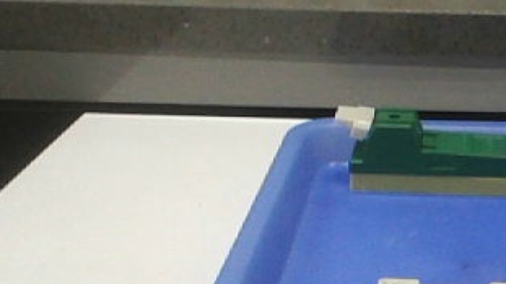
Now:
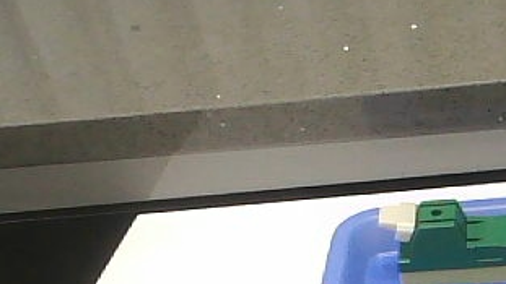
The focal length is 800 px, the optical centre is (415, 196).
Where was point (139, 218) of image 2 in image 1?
[84, 116]
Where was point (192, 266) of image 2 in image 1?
[136, 157]
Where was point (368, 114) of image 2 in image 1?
[335, 33]
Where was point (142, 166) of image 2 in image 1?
[96, 61]
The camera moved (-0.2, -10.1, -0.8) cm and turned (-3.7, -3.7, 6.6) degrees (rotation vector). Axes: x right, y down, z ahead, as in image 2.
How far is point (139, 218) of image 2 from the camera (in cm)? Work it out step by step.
Same point in image 1: (84, 116)
Lens distortion: small
Without the rotation = (84, 116) rotated by (3.7, 3.7, -6.6) degrees = (131, 101)
Shift in y = 101 − 218 = -117 px
Pixels from centre = 101 − 196 = -95 px
Depth = (focal length × move down − pixels from centre × move ahead) / shift = (800 × (-10.1) − (-95) × (-0.8)) / (-117) = (-8080 − 76) / (-117) = -8156 / (-117) = 69.7 cm
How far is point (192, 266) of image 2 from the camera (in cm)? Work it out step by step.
Same point in image 1: (136, 157)
Lens distortion: small
Without the rotation = (136, 157) rotated by (3.7, 3.7, -6.6) degrees = (186, 135)
Shift in y = 135 − 266 = -131 px
Pixels from centre = 135 − 196 = -61 px
Depth = (focal length × move down − pixels from centre × move ahead) / shift = (800 × (-10.1) − (-61) × (-0.8)) / (-131) = (-8080 − 48.8) / (-131) = -8128.8 / (-131) = 62.1 cm
